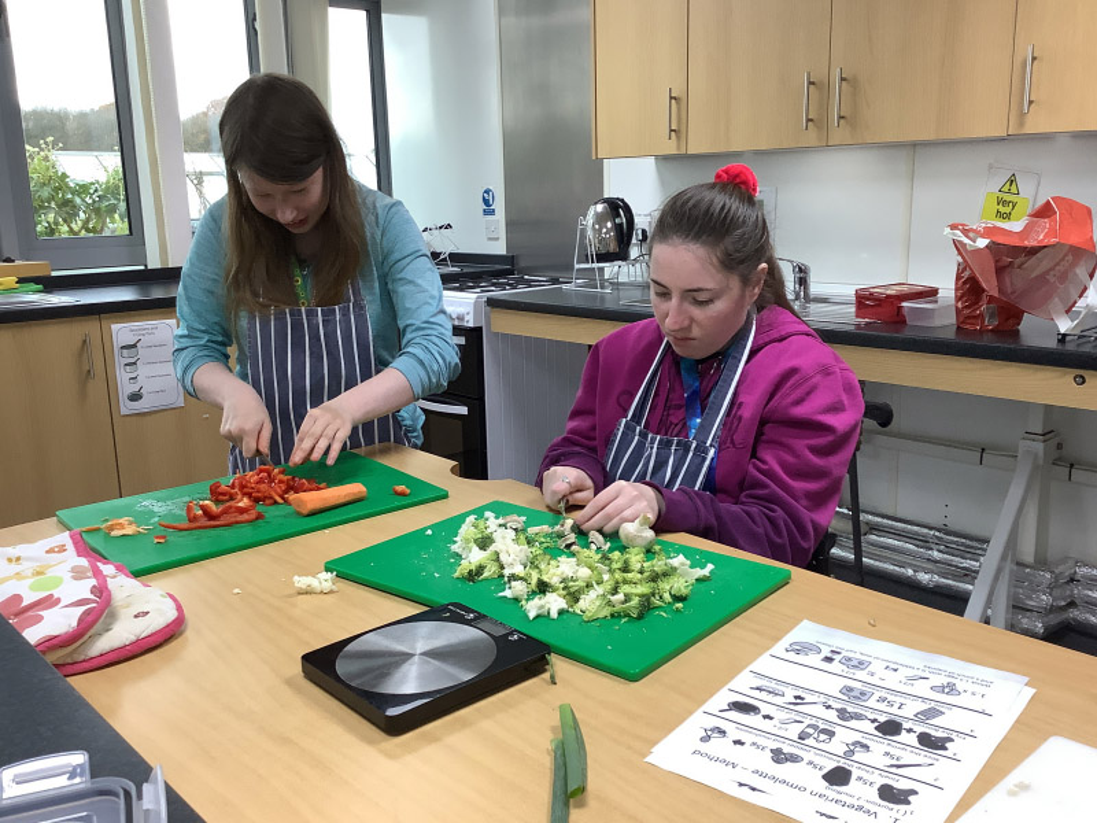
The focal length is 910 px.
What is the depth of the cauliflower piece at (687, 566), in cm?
112.8
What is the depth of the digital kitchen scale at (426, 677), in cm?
90.1
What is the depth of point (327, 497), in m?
1.427
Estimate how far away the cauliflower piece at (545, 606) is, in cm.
103.3
